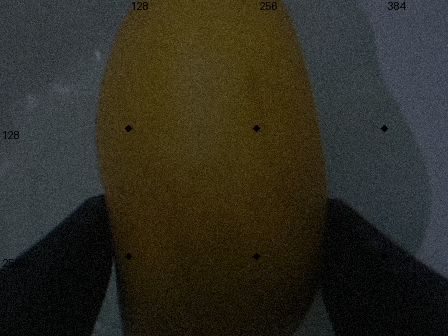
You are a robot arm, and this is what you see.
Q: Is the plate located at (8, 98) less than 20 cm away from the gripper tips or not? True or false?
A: True
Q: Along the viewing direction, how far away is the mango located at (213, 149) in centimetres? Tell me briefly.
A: Around 8.3 cm.
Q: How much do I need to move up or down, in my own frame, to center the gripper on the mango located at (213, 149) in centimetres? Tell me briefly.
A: Around 3.7 cm up, I think.
